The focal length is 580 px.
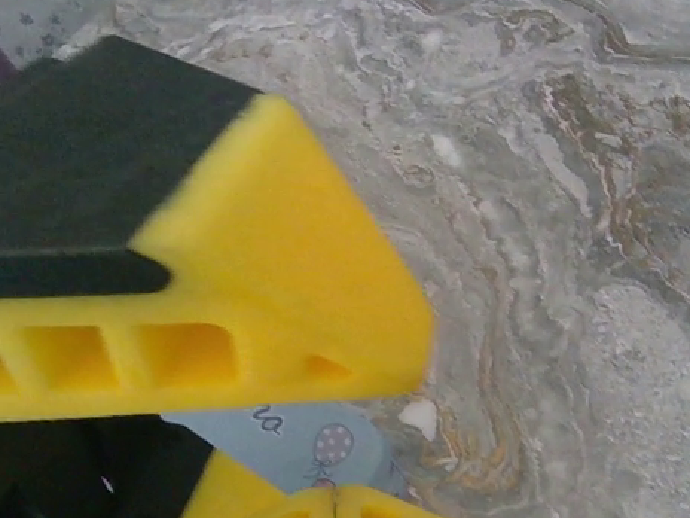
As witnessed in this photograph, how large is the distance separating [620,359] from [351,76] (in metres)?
0.282

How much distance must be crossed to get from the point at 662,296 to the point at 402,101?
21.7cm

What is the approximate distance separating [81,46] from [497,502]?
56.7 cm

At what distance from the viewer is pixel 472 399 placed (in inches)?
11.60

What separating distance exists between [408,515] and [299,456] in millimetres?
154

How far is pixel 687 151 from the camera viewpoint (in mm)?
340

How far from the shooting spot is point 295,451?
0.739ft

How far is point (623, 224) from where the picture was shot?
32.6cm

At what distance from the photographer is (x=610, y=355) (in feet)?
0.948

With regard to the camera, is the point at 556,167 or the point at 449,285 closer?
the point at 449,285

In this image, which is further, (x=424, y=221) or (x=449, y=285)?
(x=424, y=221)

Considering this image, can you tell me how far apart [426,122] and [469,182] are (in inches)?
2.45

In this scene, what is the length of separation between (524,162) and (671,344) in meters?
0.138

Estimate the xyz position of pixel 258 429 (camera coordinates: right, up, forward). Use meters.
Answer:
(-0.036, -0.070, 0.234)

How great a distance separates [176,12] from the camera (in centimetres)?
57.0

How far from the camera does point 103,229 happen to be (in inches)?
2.11

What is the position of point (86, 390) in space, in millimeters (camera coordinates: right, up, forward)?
(-29, -15, 63)

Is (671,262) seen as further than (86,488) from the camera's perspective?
Yes

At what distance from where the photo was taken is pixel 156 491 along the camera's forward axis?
153 mm

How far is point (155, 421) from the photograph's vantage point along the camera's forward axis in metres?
0.168

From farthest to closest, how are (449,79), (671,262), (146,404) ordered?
(449,79) > (671,262) > (146,404)

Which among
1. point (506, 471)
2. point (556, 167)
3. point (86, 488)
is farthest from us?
point (556, 167)

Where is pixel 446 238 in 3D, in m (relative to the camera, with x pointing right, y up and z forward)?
(0.061, 0.012, 0.351)
